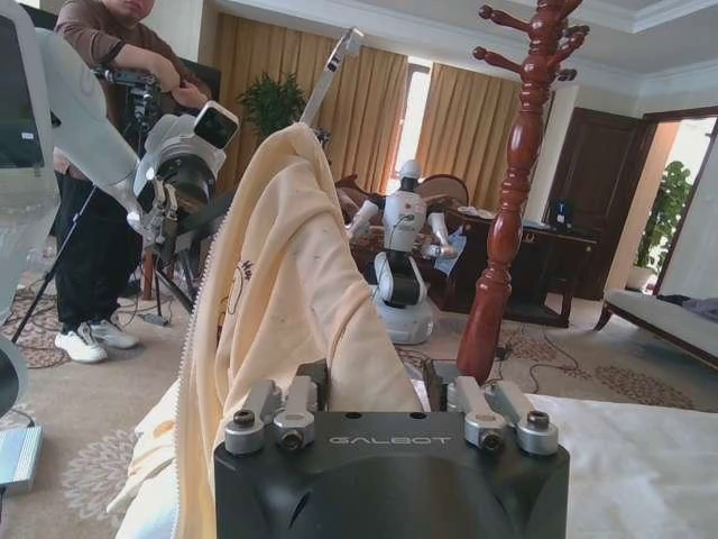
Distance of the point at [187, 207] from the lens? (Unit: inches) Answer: 17.0 in
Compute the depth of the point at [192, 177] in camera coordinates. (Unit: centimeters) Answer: 47.8 cm
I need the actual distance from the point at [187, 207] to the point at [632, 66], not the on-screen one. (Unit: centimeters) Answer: 538.7 cm
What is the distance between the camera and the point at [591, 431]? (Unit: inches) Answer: 35.2 in
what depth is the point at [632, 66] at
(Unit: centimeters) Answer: 442.2 cm
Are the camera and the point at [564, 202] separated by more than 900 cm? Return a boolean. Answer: False
